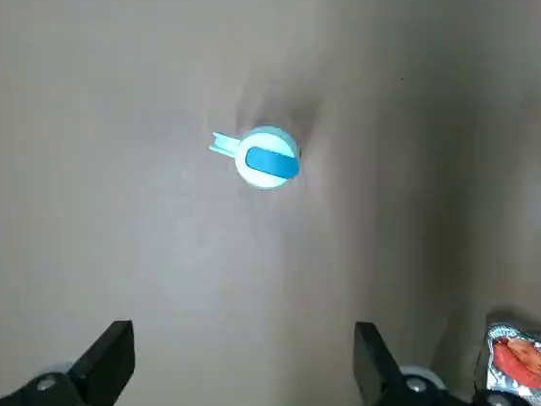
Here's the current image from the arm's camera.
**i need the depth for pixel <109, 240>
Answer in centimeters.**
59.3 cm

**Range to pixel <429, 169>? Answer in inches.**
22.1 in

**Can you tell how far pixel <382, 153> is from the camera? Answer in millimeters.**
559 mm

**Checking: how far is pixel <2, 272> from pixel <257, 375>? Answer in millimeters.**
459 mm

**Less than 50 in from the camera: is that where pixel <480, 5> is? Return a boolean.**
true

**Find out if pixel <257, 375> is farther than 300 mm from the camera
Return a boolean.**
true

